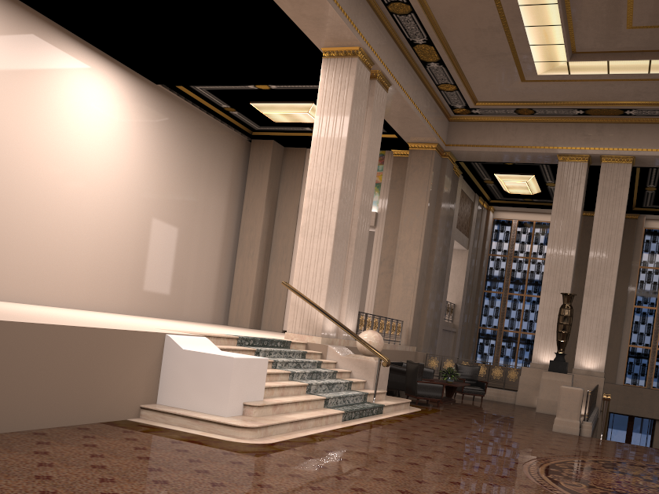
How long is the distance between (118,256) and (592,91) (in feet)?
37.0

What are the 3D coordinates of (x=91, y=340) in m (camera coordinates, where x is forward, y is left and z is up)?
(6.81, 2.35, -0.92)

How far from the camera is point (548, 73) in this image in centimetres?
1534

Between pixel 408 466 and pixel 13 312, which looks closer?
pixel 408 466

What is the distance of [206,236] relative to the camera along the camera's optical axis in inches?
747

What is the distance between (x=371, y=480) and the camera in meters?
5.81

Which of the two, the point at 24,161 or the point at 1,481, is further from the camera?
the point at 24,161

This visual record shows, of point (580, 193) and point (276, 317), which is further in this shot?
point (276, 317)

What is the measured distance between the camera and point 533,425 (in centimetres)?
1230

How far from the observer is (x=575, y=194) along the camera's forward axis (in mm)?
17365

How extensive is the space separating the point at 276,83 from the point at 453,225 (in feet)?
25.2

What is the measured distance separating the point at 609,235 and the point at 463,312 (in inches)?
280

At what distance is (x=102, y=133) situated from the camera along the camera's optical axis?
15.2 metres

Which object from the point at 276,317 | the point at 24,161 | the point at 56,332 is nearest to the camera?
the point at 56,332

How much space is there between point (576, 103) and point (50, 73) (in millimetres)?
11472

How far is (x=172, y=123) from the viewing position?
17.4 m

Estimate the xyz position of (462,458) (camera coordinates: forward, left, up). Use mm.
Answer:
(7587, -1505, -2383)

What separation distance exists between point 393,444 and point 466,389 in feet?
28.3

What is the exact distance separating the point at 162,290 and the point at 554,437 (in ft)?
33.9

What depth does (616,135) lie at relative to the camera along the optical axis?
1707cm

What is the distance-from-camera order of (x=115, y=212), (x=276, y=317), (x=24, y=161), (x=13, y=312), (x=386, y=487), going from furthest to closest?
(x=276, y=317) → (x=115, y=212) → (x=24, y=161) → (x=13, y=312) → (x=386, y=487)

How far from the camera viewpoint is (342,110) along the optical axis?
12956 millimetres

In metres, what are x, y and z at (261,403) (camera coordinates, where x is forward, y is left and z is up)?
(7.89, 0.79, -1.81)
